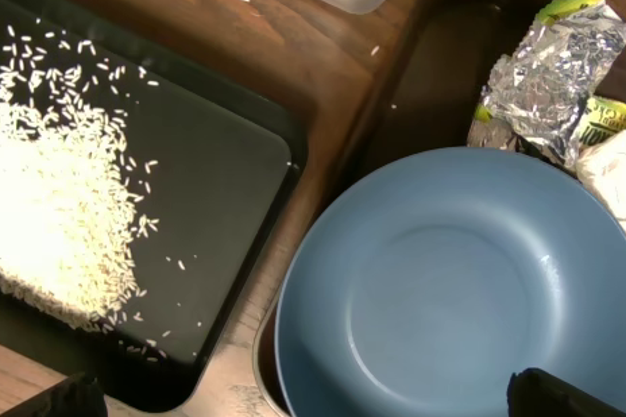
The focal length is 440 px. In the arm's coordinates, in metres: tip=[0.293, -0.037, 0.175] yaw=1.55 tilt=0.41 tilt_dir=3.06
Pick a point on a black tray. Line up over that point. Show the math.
Black tray: at (224, 138)
Where the gripper would land: (296, 290)
Offset right in the image ~ -0.045 m
Offset up in the image ~ 0.087 m
Image right, in the arm's axes = (cos(yaw), sin(yaw)) = (cos(1.55), sin(1.55)) = (0.021, 1.000)
Image up, in the arm's axes = (-sin(yaw), cos(yaw)) = (-1.000, 0.021)
Move = offset right * image right + offset up * image up = -0.045 * (0.021, 1.000) + 0.087 * (-1.000, 0.021) = (-0.088, -0.043) m
Target = tip + move = (0.293, -0.037) + (-0.088, -0.043) = (0.205, -0.080) m
Distance to move = sqrt((-0.088)**2 + (-0.043)**2) = 0.098 m
Lined up before moving (within 0.02 m)? 0.098 >= 0.02, so no
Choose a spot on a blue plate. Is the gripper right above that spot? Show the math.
Blue plate: at (467, 280)
Where the gripper would land: (296, 290)
Offset right in the image ~ 0.109 m
Offset up in the image ~ 0.001 m
Image right, in the arm's axes = (cos(yaw), sin(yaw)) = (cos(1.55), sin(1.55)) = (0.021, 1.000)
Image up, in the arm's axes = (-sin(yaw), cos(yaw)) = (-1.000, 0.021)
Move = offset right * image right + offset up * image up = 0.109 * (0.021, 1.000) + 0.001 * (-1.000, 0.021) = (0.001, 0.109) m
Target = tip + move = (0.293, -0.037) + (0.001, 0.109) = (0.294, 0.072) m
Distance to move = sqrt(0.001**2 + 0.109**2) = 0.109 m
Lined up (within 0.02 m)? 0.109 >= 0.02, so no
